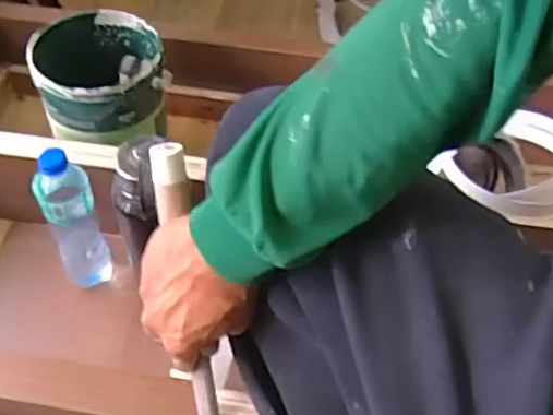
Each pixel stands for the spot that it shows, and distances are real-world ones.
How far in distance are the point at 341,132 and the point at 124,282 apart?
53.5cm

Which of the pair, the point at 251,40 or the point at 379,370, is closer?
the point at 379,370

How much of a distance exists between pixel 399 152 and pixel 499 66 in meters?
0.077

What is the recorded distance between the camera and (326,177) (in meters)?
0.397

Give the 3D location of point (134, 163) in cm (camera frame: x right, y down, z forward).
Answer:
(-14.2, -4.4, 61.7)

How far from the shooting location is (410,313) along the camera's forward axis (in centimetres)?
43.0

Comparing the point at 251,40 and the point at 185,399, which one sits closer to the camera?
the point at 185,399

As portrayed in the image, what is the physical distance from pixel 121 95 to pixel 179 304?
383 mm

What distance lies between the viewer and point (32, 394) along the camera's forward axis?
589 millimetres

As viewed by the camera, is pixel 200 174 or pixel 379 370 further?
pixel 200 174

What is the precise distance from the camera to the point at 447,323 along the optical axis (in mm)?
430

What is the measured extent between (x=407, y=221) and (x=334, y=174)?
3.61 inches

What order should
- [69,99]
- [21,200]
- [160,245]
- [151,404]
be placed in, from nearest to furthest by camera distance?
[160,245] < [151,404] < [69,99] < [21,200]

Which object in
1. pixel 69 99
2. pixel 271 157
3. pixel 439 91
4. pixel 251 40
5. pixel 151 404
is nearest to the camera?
pixel 439 91

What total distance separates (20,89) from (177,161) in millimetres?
654

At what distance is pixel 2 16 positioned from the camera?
92.8 cm

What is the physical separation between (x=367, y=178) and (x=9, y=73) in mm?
793

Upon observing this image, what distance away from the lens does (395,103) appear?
0.358m

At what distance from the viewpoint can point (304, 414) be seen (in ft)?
1.648

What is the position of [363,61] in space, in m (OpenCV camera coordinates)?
(0.050, -0.084, 0.359)

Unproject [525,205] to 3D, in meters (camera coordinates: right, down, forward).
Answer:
(0.295, -0.002, 0.740)

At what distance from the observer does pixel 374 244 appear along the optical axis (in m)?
0.447

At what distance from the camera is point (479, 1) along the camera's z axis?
1.032 feet
